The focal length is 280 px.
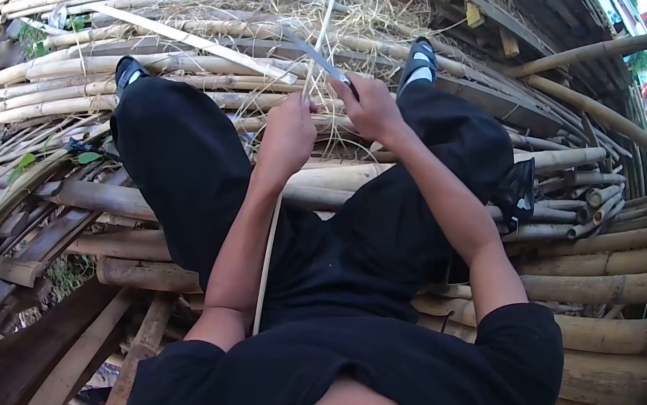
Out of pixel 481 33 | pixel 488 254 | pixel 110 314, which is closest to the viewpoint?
pixel 488 254

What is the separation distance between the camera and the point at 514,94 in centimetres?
94.4

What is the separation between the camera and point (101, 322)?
1.321 feet

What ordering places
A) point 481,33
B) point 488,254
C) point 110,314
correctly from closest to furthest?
point 488,254 → point 110,314 → point 481,33

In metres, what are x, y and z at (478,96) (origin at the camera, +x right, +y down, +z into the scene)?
(0.585, -0.379, 0.851)

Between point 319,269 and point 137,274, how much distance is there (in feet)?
1.304

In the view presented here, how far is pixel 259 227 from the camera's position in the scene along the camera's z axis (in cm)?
32.9

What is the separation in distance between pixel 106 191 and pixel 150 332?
0.290 m

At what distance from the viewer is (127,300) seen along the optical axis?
51.3cm

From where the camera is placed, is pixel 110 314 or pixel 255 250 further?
pixel 110 314

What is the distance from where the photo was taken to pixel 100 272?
1.442 ft

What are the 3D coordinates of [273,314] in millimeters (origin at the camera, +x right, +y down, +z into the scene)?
(-68, 160, 362)

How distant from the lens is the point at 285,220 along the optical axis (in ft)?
1.455

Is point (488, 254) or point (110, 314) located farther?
point (110, 314)

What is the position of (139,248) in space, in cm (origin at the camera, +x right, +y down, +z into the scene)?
(-40.2, 11.0, 50.1)

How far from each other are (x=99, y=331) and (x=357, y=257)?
54.5 cm

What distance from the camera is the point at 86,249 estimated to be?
443mm

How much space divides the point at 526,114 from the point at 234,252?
1281 millimetres

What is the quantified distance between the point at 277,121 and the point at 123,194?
1.127ft

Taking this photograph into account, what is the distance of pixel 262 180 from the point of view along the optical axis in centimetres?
31.4

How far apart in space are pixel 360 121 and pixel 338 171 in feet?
0.799

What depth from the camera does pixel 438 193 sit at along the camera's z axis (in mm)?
365

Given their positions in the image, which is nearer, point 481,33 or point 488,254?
point 488,254
